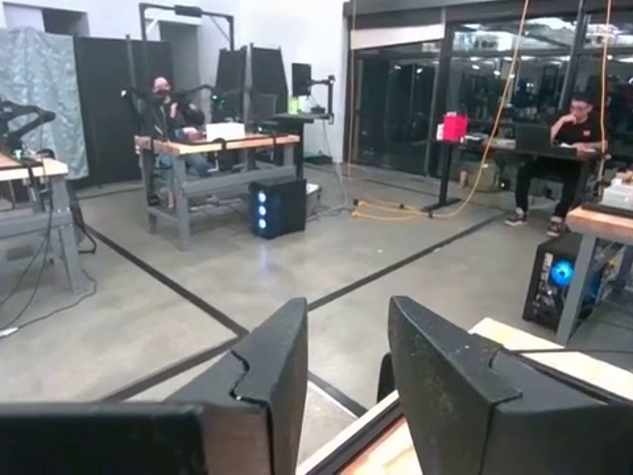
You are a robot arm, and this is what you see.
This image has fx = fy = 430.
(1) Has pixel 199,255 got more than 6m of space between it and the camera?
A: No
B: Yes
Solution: A
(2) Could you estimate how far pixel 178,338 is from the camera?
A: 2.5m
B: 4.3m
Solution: A
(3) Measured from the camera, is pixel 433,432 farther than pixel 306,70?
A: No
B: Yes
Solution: A
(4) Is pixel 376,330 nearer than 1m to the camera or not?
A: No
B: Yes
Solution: A
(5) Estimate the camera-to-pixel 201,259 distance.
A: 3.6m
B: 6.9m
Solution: A
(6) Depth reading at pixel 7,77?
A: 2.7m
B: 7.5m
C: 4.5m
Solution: C
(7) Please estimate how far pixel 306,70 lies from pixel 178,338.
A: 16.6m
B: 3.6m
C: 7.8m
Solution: B
